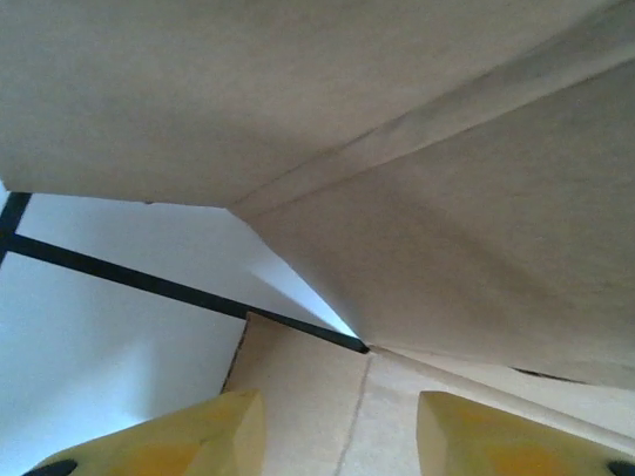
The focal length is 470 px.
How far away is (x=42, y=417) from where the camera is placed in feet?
0.33

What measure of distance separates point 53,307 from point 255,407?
53 mm

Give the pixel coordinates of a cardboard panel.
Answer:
(430, 136)

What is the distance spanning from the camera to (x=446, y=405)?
0.08 meters

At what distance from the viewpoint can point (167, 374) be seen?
0.11 metres

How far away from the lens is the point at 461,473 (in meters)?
0.07

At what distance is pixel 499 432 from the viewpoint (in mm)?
72

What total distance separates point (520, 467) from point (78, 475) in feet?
0.21

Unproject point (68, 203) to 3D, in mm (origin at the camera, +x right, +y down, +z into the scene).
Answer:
(-57, -8, 107)

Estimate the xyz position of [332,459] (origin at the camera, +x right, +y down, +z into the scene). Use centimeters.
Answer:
(0.4, 6.3, 13.0)

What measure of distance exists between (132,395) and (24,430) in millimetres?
22

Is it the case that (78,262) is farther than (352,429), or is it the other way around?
(352,429)

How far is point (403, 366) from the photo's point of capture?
0.471 ft

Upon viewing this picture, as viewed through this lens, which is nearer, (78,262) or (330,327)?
(78,262)

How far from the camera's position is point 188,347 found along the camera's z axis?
4.57 inches

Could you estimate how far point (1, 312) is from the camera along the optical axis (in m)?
0.10

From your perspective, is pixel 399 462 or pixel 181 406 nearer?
pixel 181 406

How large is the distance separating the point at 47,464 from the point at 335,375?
81 mm
